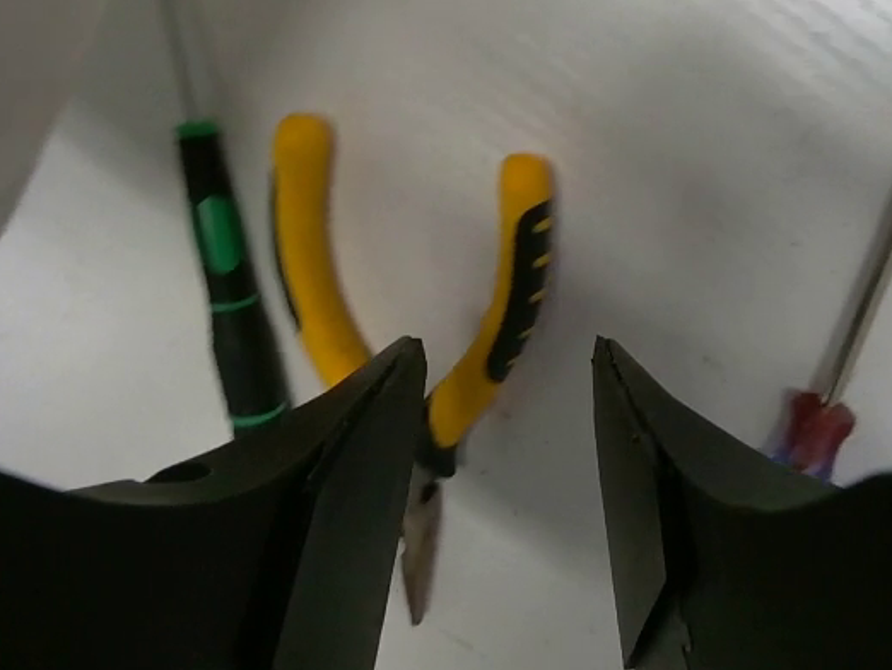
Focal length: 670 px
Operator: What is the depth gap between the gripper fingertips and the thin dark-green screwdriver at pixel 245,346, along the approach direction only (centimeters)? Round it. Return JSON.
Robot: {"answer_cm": 2}
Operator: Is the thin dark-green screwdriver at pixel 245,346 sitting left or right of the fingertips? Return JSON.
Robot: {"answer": "left"}
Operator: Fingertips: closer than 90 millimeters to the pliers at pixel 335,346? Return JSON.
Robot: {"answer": true}
